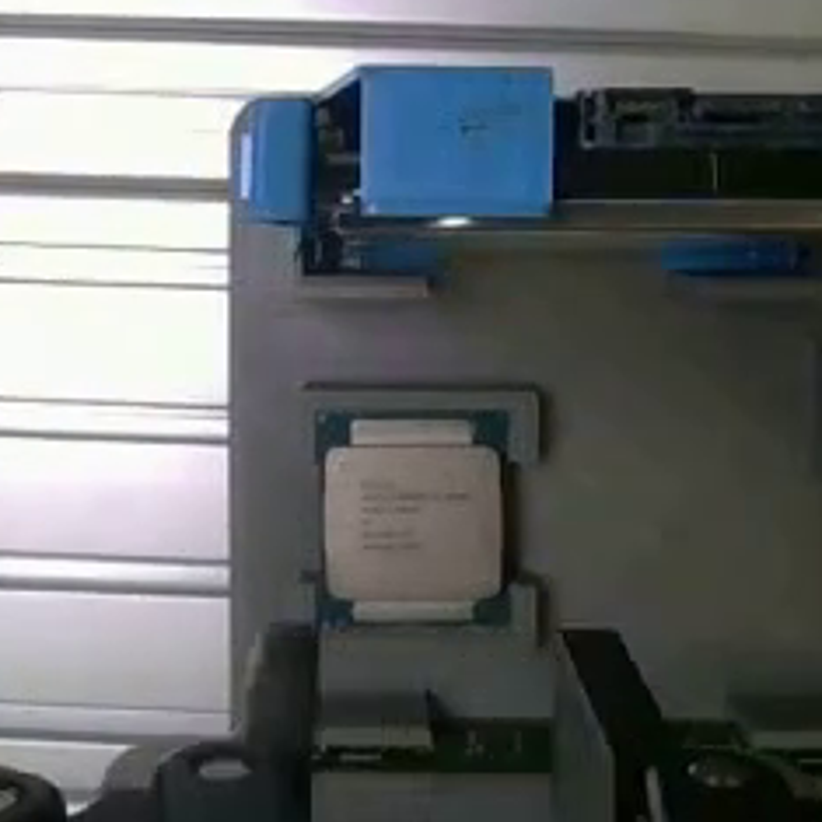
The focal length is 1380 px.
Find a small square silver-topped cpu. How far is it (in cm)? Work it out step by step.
Position in the image: (414, 512)
Opposite edges: (323, 529), (501, 529)
Size in pixels = 501 - 323 = 178 px
Physical size: about 4.2 cm
Distance from the camera = focal length * physical size / size in pixels = 1380 * 4.2 / 178 = 32.6 cm
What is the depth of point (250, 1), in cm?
34.6
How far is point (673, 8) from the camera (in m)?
0.343
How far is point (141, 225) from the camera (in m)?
0.350
